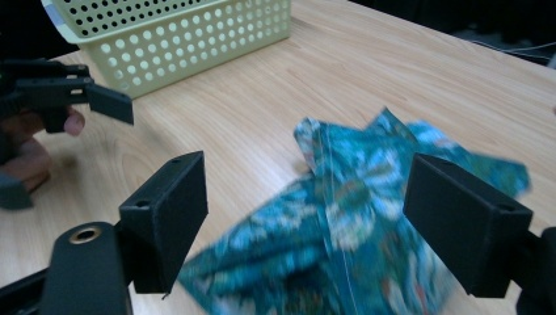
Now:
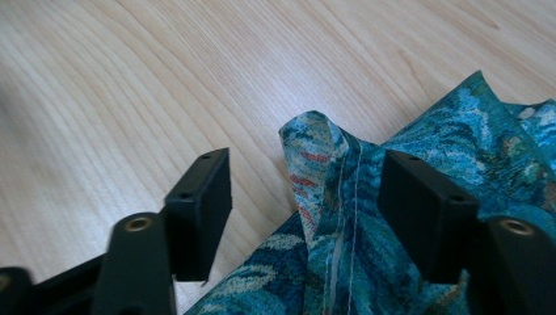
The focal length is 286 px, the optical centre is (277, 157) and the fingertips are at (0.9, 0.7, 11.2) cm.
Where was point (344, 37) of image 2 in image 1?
[328, 106]
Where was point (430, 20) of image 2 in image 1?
[372, 97]
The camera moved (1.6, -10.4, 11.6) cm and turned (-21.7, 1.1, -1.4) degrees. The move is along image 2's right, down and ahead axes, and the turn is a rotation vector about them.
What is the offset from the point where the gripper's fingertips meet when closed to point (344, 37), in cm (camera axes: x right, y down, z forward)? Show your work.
Same point in image 1: (328, 106)
Lens distortion: small
Without the rotation = (328, 106) rotated by (21.7, -1.1, 1.4) degrees = (333, -18)
Parallax in y = -18 − 37 = -55 px
Pixels from centre = -18 − 157 = -175 px
Depth = (focal length × move down − pixels from centre × move ahead) / parallax = (286 × (-10.4) − (-175) × 11.6) / (-55) = (-2974.4 − (-2030)) / (-55) = -944.4 / (-55) = 17.2 cm
Right of the camera = (x − centre x) × depth / focal length = (344 − 277) × 17.2 / 286 = 4.0 cm
Down from the camera = (y − centre y) × depth / focal length = (37 − 157) × 17.2 / 286 = -7.2 cm
Offset = (right, down, depth) − fingertips = (4.0, -7.2, 17.2) − (0.9, 0.7, 11.2) = (3.1, -7.9, 6.0) cm
Is that point where the fingertips would close? no
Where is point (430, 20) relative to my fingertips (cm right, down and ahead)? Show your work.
Same point in image 1: (372, 97)
Lens distortion: small
Without the rotation = (372, 97) rotated by (21.7, -1.1, 1.4) degrees = (385, -29)
Parallax in y = -29 − 20 = -49 px
Pixels from centre = -29 − 157 = -186 px
Depth = (focal length × move down − pixels from centre × move ahead) / parallax = (286 × (-10.4) − (-186) × 11.6) / (-49) = (-2974.4 − (-2157.6)) / (-49) = -816.8 / (-49) = 16.7 cm
Right of the camera = (x − centre x) × depth / focal length = (430 − 277) × 16.7 / 286 = 8.9 cm
Down from the camera = (y − centre y) × depth / focal length = (20 − 157) × 16.7 / 286 = -8.0 cm
Offset = (right, down, depth) − fingertips = (8.9, -8.0, 16.7) − (0.9, 0.7, 11.2) = (8.0, -8.7, 5.5) cm
Is that point where the fingertips would close? no
